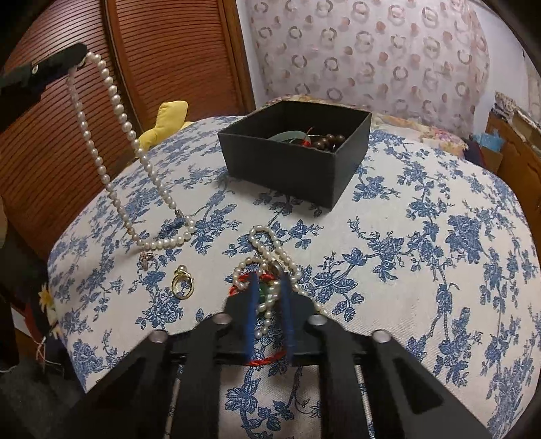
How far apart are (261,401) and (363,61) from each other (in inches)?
84.78

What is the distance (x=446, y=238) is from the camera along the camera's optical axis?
0.456 feet

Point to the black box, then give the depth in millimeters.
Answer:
(294, 152), 158 millimeters

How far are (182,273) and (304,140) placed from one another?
187 mm

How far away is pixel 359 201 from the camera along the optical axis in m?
0.18

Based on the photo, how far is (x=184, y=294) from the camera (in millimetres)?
146

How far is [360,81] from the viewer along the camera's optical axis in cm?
143.2

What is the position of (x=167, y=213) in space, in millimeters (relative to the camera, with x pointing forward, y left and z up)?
(215, 115, 16)

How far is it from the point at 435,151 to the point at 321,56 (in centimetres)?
192.1

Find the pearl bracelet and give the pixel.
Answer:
(267, 257)

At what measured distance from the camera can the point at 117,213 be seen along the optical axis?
23.8cm

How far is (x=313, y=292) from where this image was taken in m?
0.13

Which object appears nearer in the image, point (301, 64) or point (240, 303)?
point (240, 303)

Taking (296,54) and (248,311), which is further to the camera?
(296,54)

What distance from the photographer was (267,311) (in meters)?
0.13

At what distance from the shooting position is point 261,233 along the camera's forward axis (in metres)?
0.18

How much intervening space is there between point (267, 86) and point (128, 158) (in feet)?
6.53

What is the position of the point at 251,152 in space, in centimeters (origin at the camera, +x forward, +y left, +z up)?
(18.8, 1.7, 7.2)

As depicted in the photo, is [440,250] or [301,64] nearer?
[440,250]
